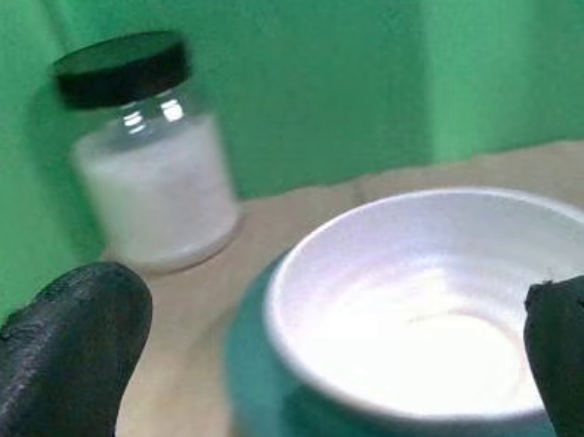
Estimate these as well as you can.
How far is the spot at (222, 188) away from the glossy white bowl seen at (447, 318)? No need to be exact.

around 210 mm

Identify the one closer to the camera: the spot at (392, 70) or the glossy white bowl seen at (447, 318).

the glossy white bowl seen at (447, 318)

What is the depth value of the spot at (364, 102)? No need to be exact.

around 493 mm

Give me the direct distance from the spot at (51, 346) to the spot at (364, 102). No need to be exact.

around 445 mm

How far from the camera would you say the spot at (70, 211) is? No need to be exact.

around 448 mm

